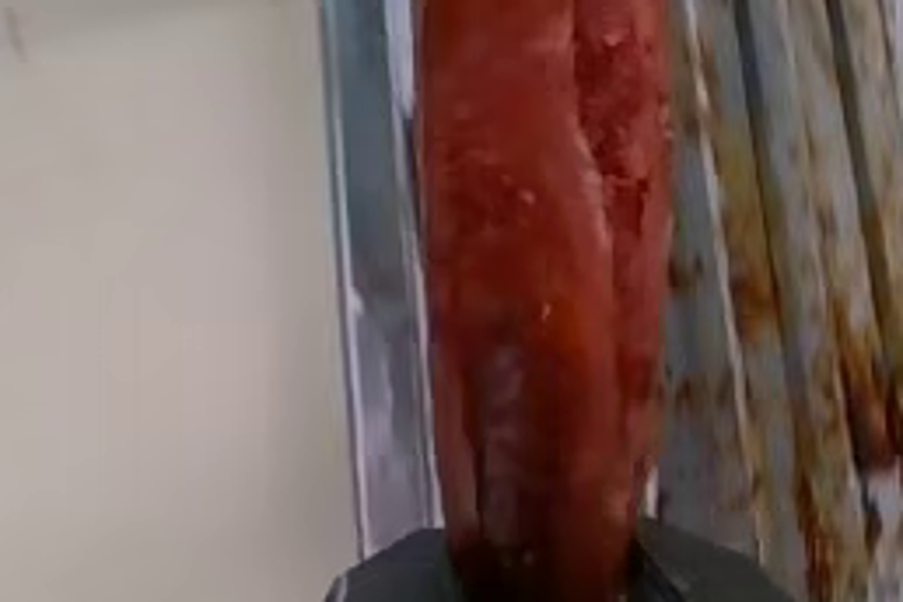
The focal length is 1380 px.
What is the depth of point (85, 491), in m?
0.16
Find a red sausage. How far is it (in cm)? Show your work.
Pixel: (544, 316)
Edges: (435, 440), (656, 437)
Span in the image = sqrt((656 - 435)^2 + (440 - 437)^2) = 221 px
Real span ≈ 1.5 cm
Distance from the camera = focal length * real span / span in the image = 1380 * 1.5 / 221 = 9.4 cm
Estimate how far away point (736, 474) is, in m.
0.17
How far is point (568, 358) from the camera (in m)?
0.09
